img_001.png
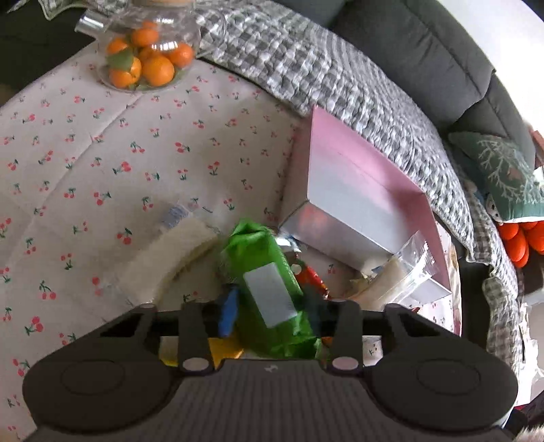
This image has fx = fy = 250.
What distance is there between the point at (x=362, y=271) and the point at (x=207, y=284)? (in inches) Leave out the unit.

6.3

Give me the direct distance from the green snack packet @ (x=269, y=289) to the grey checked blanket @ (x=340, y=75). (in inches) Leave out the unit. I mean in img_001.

15.2

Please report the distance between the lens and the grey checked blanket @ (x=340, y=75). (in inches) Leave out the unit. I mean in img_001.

14.0

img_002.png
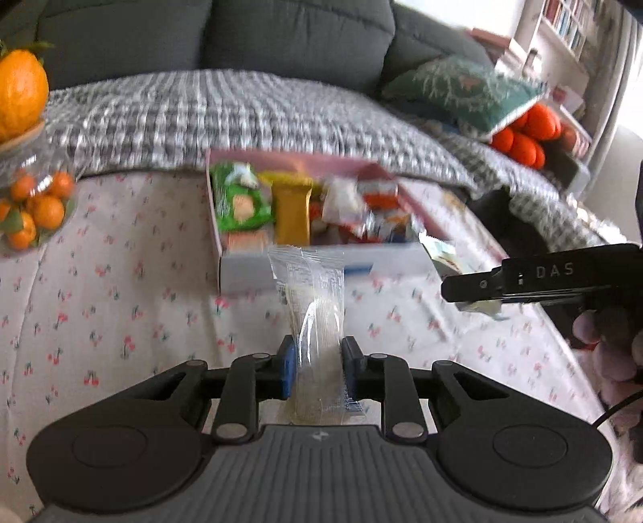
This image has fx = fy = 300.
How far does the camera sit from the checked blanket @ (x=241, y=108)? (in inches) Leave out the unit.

15.6

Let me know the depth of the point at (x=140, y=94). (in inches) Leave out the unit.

16.3

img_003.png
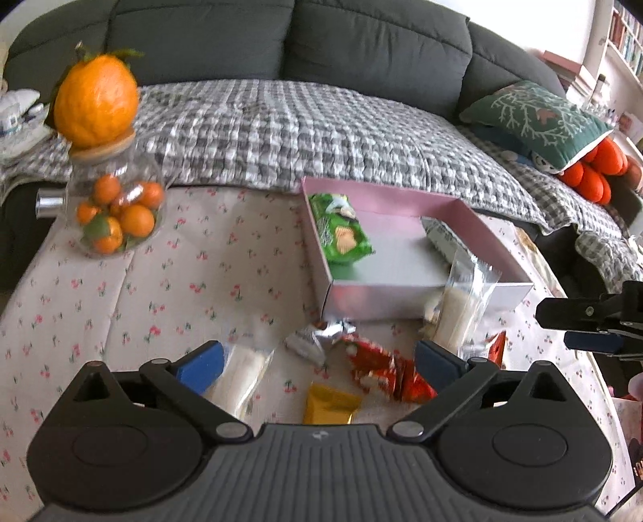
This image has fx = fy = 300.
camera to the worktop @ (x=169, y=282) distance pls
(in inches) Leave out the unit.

11.0

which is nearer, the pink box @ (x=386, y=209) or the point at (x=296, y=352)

point at (x=296, y=352)

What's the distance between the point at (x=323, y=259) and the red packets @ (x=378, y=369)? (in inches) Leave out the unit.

3.9

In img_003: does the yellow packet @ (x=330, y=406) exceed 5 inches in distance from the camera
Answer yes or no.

yes

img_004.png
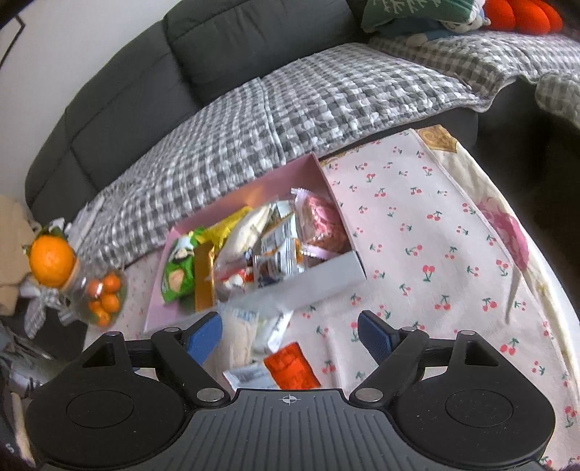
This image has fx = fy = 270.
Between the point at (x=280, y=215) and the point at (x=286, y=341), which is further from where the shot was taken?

point at (x=280, y=215)

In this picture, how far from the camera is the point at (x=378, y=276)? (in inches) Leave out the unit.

10.0

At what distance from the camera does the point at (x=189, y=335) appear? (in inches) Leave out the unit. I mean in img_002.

8.4

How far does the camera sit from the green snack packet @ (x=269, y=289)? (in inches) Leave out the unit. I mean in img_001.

5.4

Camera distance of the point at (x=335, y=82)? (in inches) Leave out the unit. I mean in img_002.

30.5

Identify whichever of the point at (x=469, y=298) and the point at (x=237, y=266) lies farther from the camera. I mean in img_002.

point at (x=237, y=266)

